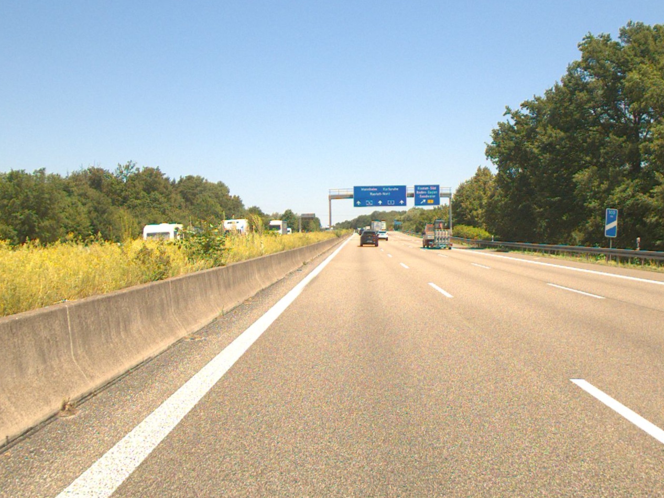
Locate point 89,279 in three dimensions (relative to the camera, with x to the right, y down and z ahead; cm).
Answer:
(-265, 32, 947)

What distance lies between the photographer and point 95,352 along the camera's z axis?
854 cm

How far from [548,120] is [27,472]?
236ft

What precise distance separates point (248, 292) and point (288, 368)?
33.1 feet

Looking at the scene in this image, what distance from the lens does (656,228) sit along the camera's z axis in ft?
157

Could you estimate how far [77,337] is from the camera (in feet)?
26.8

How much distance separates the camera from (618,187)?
5780 cm

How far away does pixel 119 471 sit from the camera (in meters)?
5.55

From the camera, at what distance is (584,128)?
72760 mm

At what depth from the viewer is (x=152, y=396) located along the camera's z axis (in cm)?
814

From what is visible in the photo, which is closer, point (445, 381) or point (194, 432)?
point (194, 432)

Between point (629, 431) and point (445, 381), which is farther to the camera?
point (445, 381)

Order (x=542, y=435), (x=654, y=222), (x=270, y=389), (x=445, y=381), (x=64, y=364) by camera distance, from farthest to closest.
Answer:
(x=654, y=222) → (x=445, y=381) → (x=270, y=389) → (x=64, y=364) → (x=542, y=435)

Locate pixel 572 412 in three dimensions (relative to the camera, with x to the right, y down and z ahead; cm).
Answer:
(210, 136, 731)

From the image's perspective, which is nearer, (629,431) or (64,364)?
(629,431)

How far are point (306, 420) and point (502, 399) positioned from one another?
198 centimetres

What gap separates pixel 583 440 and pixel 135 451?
3.26 meters

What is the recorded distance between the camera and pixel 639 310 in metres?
17.1

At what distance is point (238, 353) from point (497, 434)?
4.99 meters

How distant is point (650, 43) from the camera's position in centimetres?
6645

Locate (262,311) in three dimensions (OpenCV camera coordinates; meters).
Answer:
(-1.36, 1.17, 16.70)

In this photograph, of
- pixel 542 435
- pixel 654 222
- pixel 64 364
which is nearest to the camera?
pixel 542 435

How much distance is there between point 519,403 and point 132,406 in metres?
3.47
